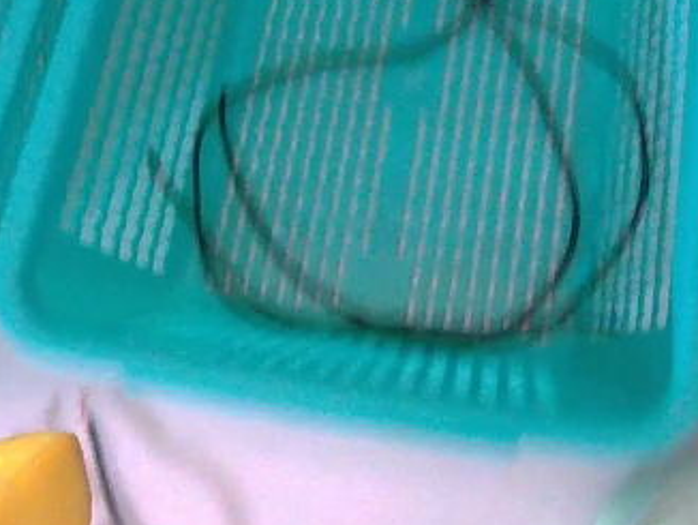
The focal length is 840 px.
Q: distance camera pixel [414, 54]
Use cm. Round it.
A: 43 centimetres.
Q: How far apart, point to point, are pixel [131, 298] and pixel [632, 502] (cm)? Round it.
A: 22 centimetres.
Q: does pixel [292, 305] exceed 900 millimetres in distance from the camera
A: No.
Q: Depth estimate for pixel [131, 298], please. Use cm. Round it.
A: 38 centimetres.
